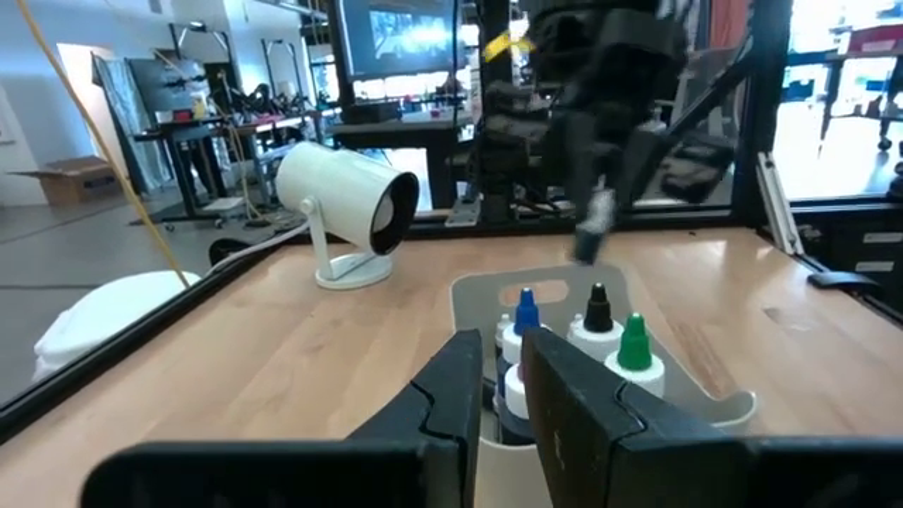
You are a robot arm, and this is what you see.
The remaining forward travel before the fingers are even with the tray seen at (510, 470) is 69mm.
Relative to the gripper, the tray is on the right.
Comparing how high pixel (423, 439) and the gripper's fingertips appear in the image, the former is lower.
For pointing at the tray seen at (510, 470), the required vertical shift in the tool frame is down.
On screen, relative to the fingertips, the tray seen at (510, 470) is lower.
